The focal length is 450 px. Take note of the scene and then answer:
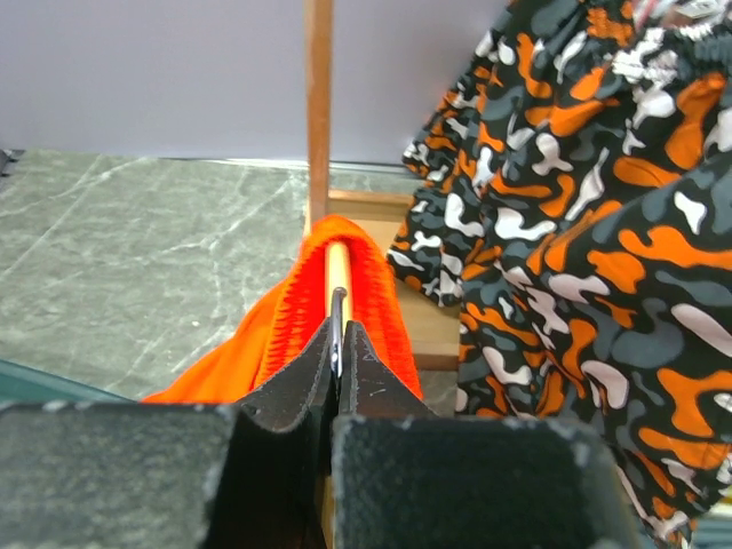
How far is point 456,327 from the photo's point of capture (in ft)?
1.94

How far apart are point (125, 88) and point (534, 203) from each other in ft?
1.84

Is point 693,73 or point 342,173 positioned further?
point 342,173

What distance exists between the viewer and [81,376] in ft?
1.74

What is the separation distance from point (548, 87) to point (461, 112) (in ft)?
0.79

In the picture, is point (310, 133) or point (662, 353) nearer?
point (662, 353)

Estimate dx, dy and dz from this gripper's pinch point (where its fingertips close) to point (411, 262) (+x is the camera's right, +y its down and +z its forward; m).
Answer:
(0.069, -0.038, 0.459)

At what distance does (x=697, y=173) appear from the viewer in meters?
0.23

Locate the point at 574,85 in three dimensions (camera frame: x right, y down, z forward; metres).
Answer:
(0.148, -0.135, 0.311)

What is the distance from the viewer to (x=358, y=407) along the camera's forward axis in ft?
0.26

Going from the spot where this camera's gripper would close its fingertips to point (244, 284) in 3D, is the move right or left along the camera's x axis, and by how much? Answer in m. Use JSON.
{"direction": "left", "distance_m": 0.157}

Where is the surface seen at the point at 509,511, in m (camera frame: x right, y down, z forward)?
(0.010, 0.016, 0.029)

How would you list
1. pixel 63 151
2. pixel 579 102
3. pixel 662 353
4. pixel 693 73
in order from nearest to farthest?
pixel 693 73 < pixel 662 353 < pixel 579 102 < pixel 63 151

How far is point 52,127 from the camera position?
26.02 inches

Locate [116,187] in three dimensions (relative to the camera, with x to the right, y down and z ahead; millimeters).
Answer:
(-374, -136, 669)

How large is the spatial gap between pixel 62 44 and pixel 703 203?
0.69m

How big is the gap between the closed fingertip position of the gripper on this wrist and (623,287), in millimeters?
198

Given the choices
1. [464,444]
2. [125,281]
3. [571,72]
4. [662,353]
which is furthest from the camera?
[125,281]

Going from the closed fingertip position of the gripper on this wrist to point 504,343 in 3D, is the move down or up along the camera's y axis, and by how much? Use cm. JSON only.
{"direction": "down", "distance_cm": 5.2}

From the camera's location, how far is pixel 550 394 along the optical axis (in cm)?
41.7

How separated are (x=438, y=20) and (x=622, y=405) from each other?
0.47m

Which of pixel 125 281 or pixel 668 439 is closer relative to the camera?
pixel 668 439

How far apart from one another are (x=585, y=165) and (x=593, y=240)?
0.264 ft

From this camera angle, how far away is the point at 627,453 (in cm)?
34.6

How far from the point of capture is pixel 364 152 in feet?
2.38

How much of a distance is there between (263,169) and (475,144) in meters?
0.36

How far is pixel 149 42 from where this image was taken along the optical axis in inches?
21.73
